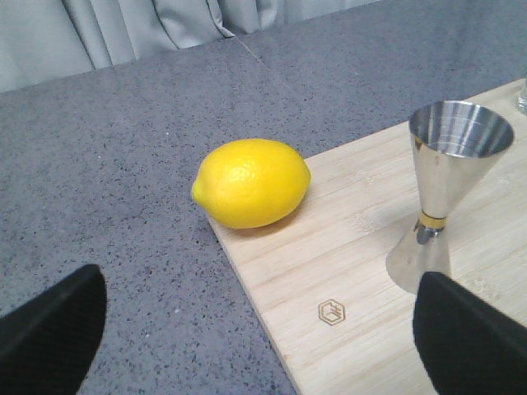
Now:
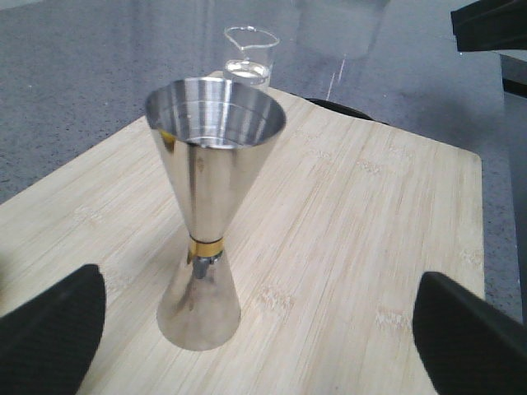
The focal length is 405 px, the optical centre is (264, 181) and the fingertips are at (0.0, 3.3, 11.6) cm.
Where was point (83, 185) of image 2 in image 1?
[369, 155]
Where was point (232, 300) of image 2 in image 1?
[443, 270]
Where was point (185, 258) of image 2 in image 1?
[415, 224]
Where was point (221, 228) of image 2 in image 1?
[445, 210]
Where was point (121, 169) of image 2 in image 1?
[399, 150]
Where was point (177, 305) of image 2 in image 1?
[401, 256]
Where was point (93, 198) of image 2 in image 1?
[372, 166]
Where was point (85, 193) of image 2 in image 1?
[368, 161]
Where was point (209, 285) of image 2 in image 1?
[426, 250]
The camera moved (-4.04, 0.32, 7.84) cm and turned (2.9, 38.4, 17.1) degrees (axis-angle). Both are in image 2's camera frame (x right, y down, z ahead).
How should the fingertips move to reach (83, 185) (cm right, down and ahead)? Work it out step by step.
Same point in image 1: (369, 155)
Lens distortion: small
Corrected for the turn = (369, 155) rotated by (-2.9, -38.4, -17.1) degrees = (79, 187)
Disparity in x = 79 - 83 = -4 px, too small to triangulate
Depth by eye ~ 26.4 cm
Right of the camera = (x - centre x) * depth / focal length = (83 - 264) * 26.4 / 405 = -11.8 cm
Down from the camera = (y - centre y) * depth / focal length = (185 - 181) * 26.4 / 405 = 0.3 cm
From the fingertips = (right, down, depth) - fingertips = (-11.8, 0.3, 26.4) - (0.0, 3.3, 11.6) = (-11.8, -3.0, 14.8) cm
Between the fingers? no
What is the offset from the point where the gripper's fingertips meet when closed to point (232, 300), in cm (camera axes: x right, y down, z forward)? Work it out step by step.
Same point in image 1: (443, 270)
Lens distortion: small
Corrected for the turn = (443, 270) rotated by (-2.9, -38.4, -17.1) degrees = (183, 271)
Disparity in x = 183 - 232 = -49 px
Pixels from centre = 183 - 264 = -81 px
Depth = (focal length * move right - pixels from centre * move ahead) / disparity = (405 * (-4.04) - (-81) * 7.84) / (-49) = (-1636.2 - (-635.04)) / (-49) = -1001.16 / (-49) = 20.4 cm
Right of the camera = (x - centre x) * depth / focal length = (232 - 264) * 20.4 / 405 = -1.6 cm
Down from the camera = (y - centre y) * depth / focal length = (300 - 181) * 20.4 / 405 = 6.0 cm
From the fingertips = (right, down, depth) - fingertips = (-1.6, 6.0, 20.4) - (0.0, 3.3, 11.6) = (-1.6, 2.7, 8.8) cm
Between the fingers? no
